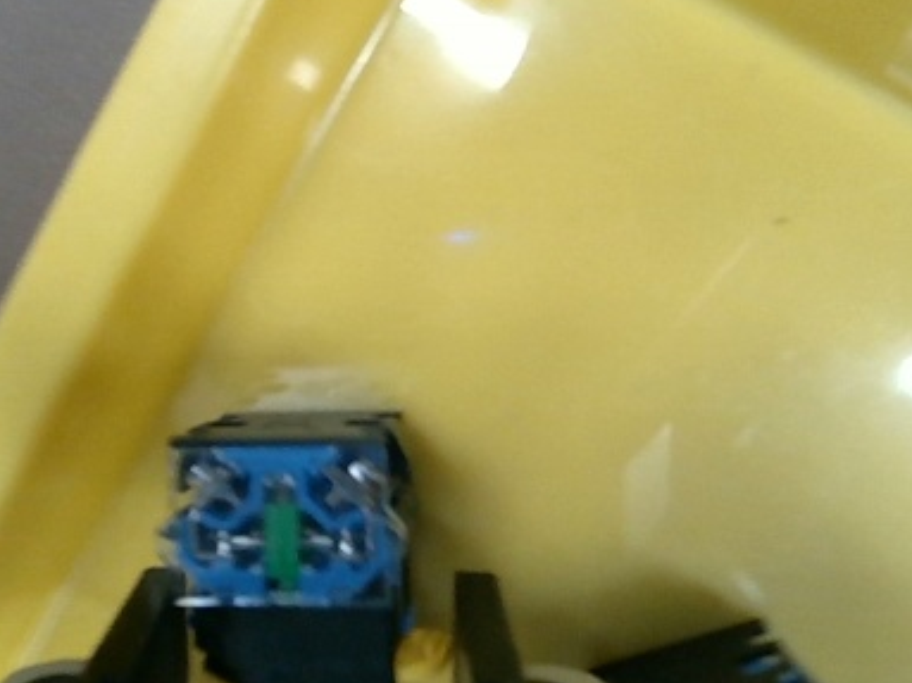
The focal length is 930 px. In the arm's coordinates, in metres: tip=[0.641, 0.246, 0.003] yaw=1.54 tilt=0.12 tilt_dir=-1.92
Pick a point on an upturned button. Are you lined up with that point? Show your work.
Upturned button: at (289, 546)
Where the gripper would land: (324, 622)
Gap right in the picture: about 0.000 m
Gap up in the picture: about 0.024 m
Picture right, in the arm's axes = (cos(yaw), sin(yaw)) = (cos(1.54), sin(1.54)) = (0.031, 1.000)
Picture up, in the arm's axes = (-sin(yaw), cos(yaw)) = (-1.000, 0.031)
Move = gap right * picture right + gap up * picture up = 0.000 * (0.031, 1.000) + 0.024 * (-1.000, 0.031) = (-0.024, 0.001) m
Target = tip + move = (0.641, 0.246) + (-0.024, 0.001) = (0.617, 0.247) m
Length of the move = sqrt((-0.024)^2 + 0.001^2) = 0.024 m
Lined up (within 0.02 m)? 0.024 >= 0.02, so no
